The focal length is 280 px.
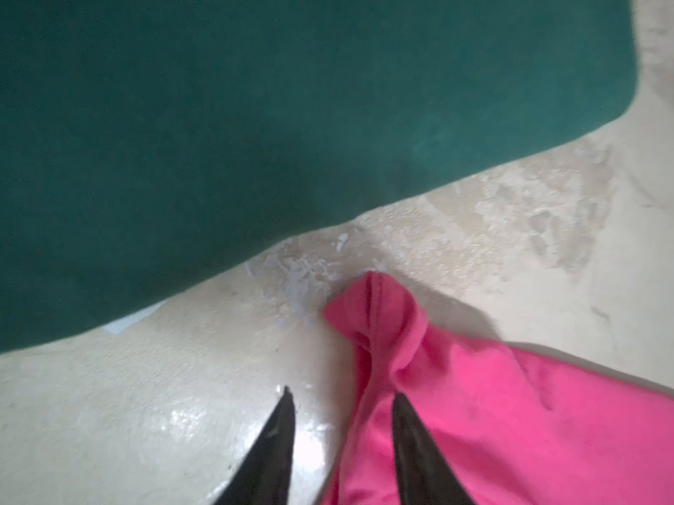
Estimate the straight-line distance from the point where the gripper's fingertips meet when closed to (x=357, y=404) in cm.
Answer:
5.4

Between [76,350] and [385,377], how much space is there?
129mm

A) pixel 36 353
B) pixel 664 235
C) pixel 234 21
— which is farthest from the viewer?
pixel 664 235

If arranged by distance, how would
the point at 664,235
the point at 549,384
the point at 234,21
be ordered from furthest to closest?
the point at 664,235
the point at 549,384
the point at 234,21

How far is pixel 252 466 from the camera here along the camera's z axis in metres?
0.067

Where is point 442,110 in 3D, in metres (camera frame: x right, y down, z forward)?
(0.032, -0.040, 0.084)

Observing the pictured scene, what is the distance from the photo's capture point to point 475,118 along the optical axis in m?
0.089

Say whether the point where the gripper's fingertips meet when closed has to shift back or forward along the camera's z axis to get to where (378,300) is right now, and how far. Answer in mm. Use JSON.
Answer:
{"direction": "forward", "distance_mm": 33}

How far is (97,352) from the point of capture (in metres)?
0.122

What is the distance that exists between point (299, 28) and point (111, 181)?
0.057 m

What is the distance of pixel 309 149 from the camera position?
0.245 feet

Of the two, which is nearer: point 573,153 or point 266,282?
point 266,282

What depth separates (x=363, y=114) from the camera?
0.076 metres

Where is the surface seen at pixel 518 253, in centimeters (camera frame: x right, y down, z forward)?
(10.5, 0.1, 16.0)

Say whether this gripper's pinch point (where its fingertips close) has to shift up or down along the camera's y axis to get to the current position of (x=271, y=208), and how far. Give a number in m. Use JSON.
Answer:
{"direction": "up", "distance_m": 0.060}

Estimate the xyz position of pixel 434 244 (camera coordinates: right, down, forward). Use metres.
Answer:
(0.052, -0.004, 0.149)

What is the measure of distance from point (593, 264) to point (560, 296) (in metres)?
0.031

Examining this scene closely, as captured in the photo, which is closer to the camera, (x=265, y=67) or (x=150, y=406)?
(x=265, y=67)

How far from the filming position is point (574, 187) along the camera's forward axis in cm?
16.5

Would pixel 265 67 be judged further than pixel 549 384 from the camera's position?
No

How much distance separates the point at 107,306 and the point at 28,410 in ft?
0.285

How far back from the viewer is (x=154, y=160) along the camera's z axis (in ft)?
0.222

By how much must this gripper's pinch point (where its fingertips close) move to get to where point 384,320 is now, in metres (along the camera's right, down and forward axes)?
(0.020, -0.020, 0.031)

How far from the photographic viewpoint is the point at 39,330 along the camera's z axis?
0.253ft

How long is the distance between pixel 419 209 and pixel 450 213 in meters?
0.018

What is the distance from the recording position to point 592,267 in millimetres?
170

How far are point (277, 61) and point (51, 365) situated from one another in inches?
5.64
